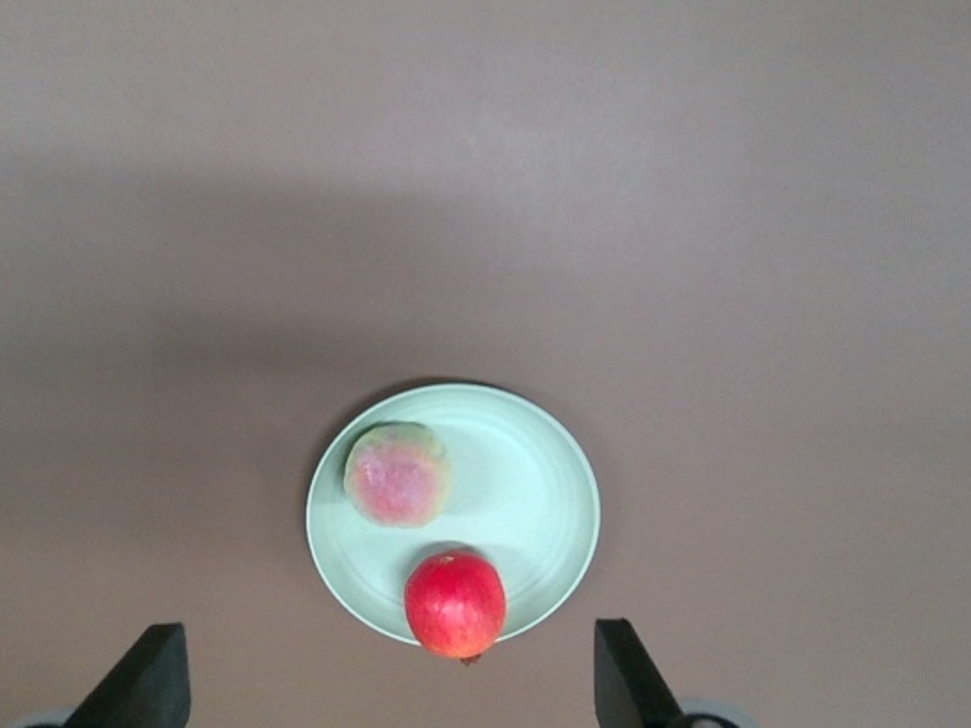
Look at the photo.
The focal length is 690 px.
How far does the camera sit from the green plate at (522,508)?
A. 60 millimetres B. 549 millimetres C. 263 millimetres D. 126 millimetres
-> B.
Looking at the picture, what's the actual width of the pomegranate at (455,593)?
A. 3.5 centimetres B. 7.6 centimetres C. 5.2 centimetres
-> B.
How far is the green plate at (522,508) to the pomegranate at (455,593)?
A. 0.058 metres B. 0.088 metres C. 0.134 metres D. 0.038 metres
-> B.
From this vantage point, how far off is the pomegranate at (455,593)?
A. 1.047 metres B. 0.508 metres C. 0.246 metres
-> B.
